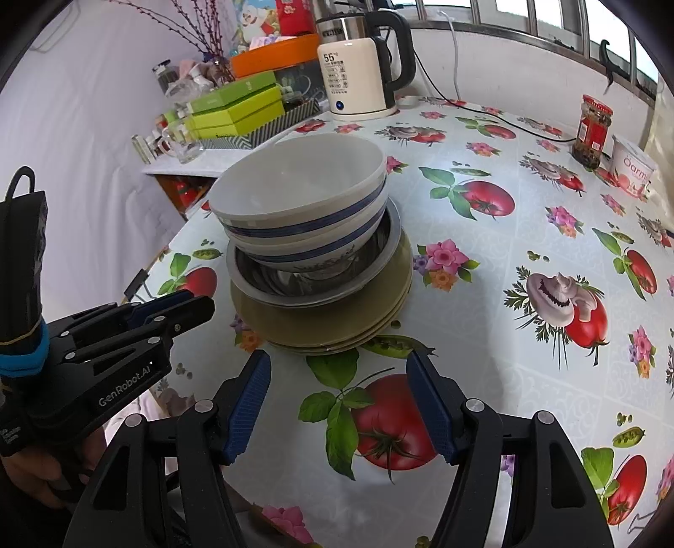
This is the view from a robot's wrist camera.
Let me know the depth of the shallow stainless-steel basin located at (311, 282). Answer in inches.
approx. 6.8 in
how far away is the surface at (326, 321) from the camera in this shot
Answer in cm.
approx. 16.9 cm
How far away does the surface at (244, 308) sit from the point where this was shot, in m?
approx. 0.190 m
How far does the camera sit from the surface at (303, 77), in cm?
approx. 53.3 cm
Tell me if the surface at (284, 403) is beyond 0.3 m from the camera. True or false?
false
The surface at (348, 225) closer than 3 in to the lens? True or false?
false
